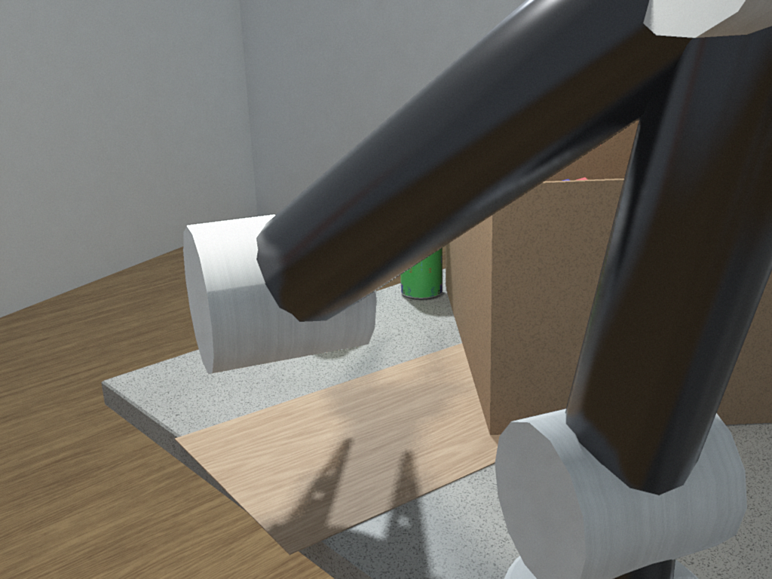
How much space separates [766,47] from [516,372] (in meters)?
0.444

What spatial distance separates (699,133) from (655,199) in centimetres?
3.4

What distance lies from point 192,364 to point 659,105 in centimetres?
65.8

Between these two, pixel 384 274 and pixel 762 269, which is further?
pixel 384 274

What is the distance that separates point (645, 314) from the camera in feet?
1.198

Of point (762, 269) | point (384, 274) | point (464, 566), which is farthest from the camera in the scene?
point (464, 566)

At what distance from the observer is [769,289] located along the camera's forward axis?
0.692 metres

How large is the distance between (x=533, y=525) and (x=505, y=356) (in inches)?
10.30

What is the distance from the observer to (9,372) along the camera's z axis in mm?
2930

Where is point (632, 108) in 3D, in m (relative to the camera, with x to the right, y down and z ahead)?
(0.100, -0.073, 0.341)

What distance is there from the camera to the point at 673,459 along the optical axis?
405 millimetres

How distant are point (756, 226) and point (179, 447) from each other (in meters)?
0.557

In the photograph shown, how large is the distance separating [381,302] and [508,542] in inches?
19.48

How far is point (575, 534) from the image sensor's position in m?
0.413

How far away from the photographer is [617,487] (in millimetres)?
414

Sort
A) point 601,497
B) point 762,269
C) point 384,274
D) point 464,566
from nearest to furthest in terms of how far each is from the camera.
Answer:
point 762,269 → point 601,497 → point 384,274 → point 464,566

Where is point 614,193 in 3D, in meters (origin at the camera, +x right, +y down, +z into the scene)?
(0.178, -0.075, 0.660)

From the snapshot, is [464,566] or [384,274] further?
[464,566]

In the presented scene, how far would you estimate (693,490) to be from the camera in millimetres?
426

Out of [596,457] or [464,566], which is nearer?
[596,457]

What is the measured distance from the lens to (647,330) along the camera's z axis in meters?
0.368

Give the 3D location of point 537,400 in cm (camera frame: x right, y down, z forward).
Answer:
(12.9, 9.5, 71.9)

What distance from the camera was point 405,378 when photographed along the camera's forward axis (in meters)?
0.841
